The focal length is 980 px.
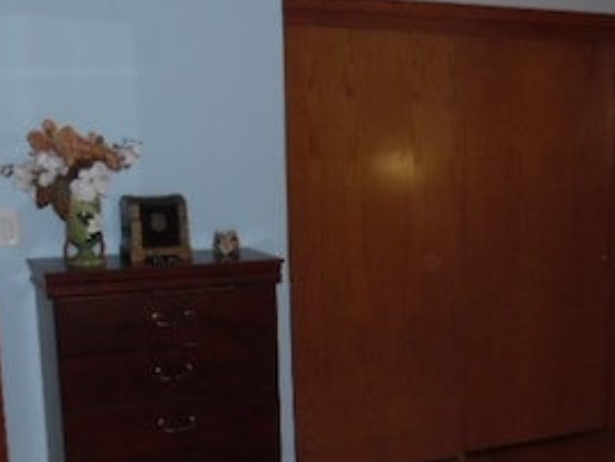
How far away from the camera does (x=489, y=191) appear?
14.7ft

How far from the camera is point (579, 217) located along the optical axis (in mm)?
4659

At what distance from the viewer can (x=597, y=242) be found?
15.5 feet

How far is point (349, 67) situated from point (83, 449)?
190 cm

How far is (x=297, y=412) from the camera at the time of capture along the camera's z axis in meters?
4.22

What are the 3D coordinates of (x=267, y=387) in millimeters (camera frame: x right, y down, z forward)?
(-136, 534, 3367)

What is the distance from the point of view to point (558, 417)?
15.5 ft

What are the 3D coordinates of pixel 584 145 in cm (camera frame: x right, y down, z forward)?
(132, -41, 463)

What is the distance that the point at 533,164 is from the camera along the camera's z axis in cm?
454

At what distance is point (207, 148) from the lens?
3.64 m

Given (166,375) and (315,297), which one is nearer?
(166,375)

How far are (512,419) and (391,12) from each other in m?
1.97

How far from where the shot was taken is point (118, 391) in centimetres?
319

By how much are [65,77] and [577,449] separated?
9.38 ft

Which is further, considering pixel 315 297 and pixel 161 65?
pixel 315 297

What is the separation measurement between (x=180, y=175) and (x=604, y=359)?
7.90 feet

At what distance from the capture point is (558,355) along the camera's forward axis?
469 centimetres

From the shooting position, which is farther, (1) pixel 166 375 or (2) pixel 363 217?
(2) pixel 363 217

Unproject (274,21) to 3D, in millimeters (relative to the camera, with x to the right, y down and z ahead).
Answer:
(-106, -739, 3704)

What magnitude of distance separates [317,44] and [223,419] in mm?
1624

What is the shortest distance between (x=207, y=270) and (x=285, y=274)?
659 millimetres
